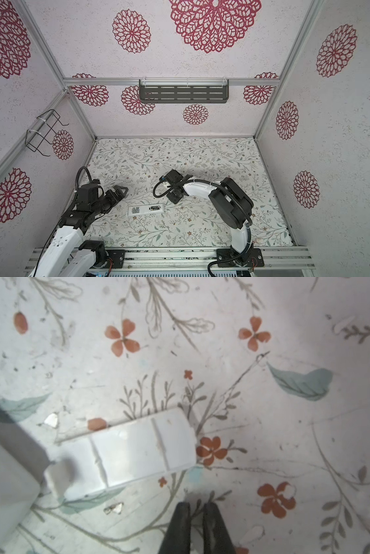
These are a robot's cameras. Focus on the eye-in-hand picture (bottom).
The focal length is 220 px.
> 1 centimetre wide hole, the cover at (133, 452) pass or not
No
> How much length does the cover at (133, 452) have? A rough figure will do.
Approximately 6 centimetres.
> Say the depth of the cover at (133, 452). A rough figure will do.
Approximately 9 centimetres.
